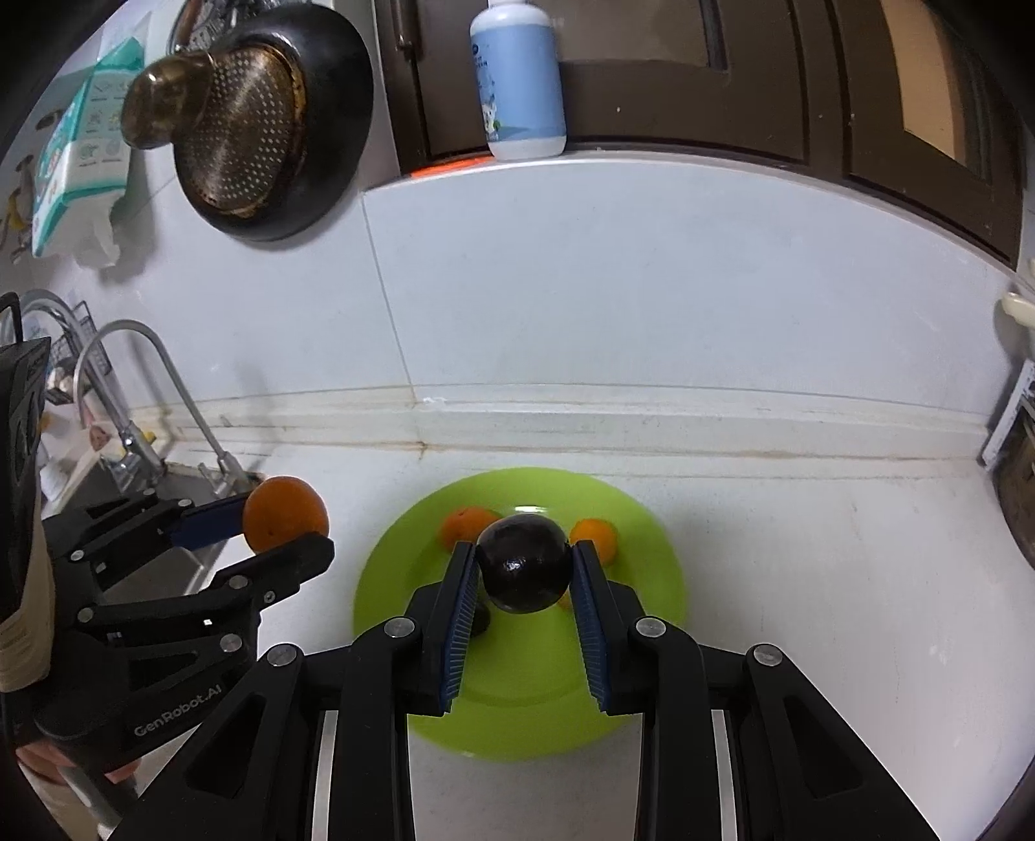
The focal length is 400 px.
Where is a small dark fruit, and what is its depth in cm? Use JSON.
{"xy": [522, 553], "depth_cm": 10.6}
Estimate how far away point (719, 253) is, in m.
0.233
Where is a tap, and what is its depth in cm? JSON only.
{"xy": [235, 480], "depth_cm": 35.3}
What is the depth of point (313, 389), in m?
0.378
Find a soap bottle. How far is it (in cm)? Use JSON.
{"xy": [533, 112], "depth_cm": 19.7}
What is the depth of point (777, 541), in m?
0.253
